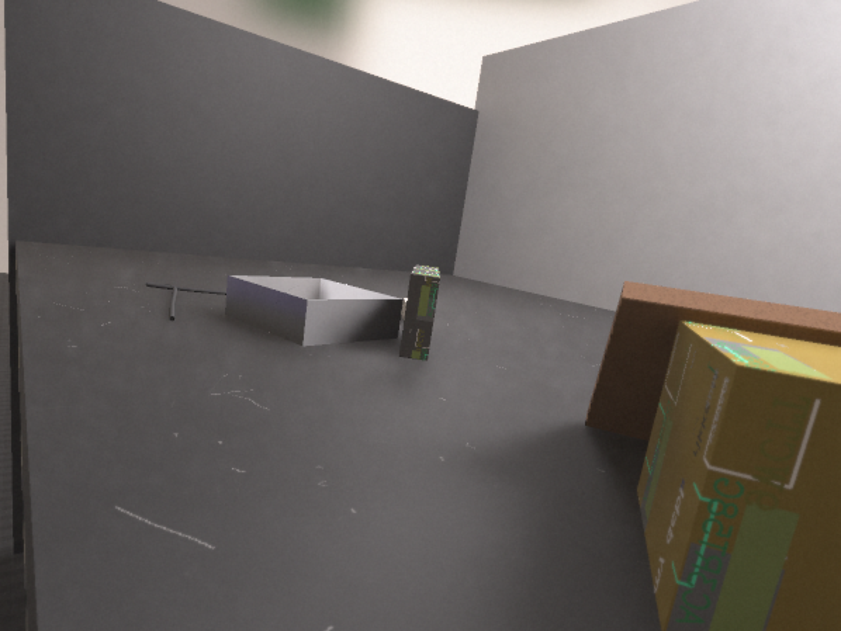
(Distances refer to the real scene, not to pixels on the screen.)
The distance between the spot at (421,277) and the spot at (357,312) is 0.076 m.
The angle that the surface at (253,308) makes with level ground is 90 degrees.
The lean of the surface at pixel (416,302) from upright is 0 degrees.
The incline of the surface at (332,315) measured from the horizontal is 90 degrees.
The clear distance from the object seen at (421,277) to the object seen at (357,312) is 0.006 m.
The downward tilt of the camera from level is 9 degrees.
